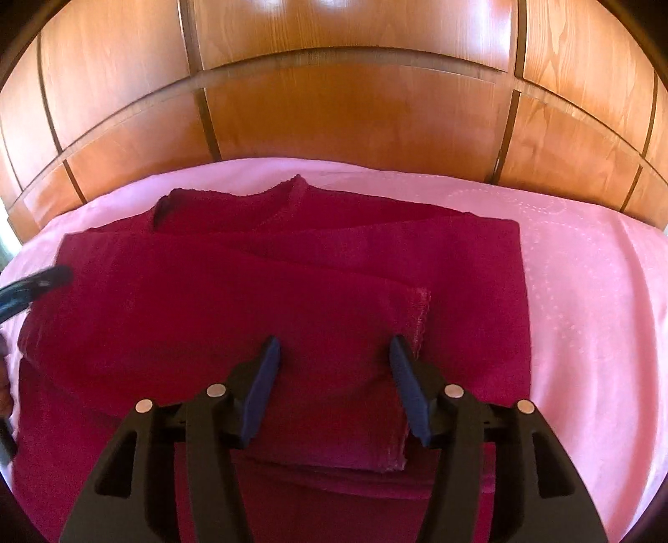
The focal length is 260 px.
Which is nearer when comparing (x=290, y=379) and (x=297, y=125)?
(x=290, y=379)

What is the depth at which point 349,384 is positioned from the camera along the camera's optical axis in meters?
0.112

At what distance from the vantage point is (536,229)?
0.701 feet

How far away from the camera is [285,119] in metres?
0.315

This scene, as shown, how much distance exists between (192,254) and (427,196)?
0.225 m

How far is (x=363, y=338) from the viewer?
122 millimetres

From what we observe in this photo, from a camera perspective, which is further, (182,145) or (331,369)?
(182,145)

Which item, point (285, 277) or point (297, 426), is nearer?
point (297, 426)

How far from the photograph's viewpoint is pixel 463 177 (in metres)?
0.349

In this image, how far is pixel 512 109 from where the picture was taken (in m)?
0.240

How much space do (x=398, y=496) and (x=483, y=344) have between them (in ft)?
0.295

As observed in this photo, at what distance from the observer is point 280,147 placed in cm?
34.9

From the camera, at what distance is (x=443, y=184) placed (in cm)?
26.6

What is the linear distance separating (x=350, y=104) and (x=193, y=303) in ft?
1.039

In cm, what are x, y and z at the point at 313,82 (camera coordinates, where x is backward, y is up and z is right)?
(-27.0, 26.4, -2.8)

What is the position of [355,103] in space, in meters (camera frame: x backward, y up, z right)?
(-0.291, 0.241, 0.029)

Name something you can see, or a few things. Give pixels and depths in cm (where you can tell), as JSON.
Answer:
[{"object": "wooden headboard", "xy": [334, 109], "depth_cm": 30.1}, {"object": "dark red garment", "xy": [267, 301], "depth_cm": 13.4}, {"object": "pink sheet", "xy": [585, 301]}]

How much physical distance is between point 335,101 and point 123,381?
0.379 metres
